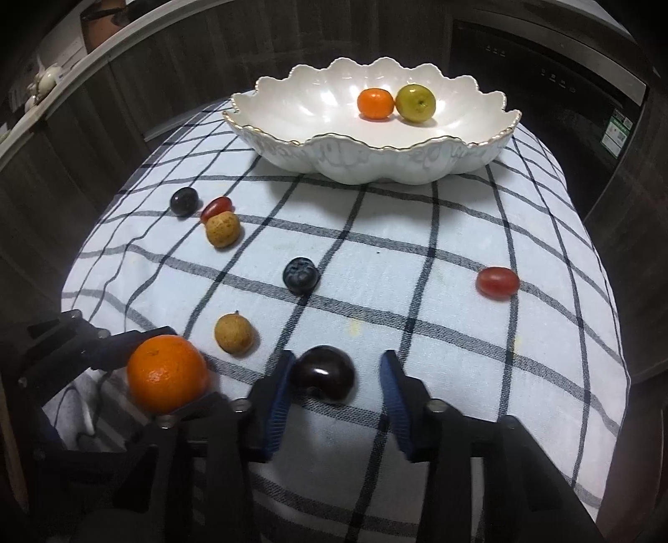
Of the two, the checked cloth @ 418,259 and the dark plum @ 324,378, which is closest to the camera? the dark plum
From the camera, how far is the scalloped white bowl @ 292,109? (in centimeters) 25.6cm
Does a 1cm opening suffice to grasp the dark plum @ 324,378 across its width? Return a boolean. false
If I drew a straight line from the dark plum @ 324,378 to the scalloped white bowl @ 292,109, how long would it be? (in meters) 0.302m
